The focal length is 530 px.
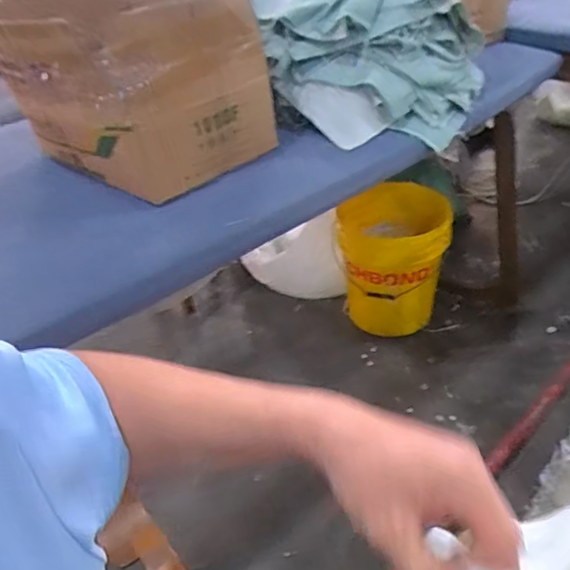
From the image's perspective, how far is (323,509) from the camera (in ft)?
3.813

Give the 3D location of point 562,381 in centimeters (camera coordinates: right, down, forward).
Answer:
(75.2, 26.1, 137.3)

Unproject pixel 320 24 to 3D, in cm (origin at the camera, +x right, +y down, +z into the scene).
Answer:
(6.6, -46.0, 98.8)

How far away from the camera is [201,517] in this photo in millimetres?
1206

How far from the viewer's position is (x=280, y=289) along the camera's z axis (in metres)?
1.793

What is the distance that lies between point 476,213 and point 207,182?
5.102ft

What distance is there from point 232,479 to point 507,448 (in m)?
0.668

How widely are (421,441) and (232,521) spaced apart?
1.006 meters

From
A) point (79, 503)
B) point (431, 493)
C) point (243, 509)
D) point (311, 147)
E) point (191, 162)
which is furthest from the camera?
point (243, 509)

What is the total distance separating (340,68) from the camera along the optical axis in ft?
3.222

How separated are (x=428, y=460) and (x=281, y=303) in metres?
1.481

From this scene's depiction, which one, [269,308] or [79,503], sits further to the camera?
[269,308]

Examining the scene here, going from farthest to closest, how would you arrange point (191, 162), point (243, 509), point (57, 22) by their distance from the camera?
point (243, 509) → point (191, 162) → point (57, 22)

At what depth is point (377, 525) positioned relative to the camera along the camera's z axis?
0.299 metres

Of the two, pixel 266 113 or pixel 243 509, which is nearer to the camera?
pixel 266 113

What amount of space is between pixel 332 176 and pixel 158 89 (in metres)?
0.296

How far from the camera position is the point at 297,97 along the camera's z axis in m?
1.022

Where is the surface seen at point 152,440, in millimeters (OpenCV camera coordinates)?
(-92, 109, 369)

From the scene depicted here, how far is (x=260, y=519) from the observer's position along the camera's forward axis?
1.184m

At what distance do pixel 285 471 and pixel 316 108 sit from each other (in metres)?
0.803

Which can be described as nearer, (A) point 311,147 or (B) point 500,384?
(A) point 311,147

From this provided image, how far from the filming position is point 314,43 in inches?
38.84

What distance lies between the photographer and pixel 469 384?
55.51 inches
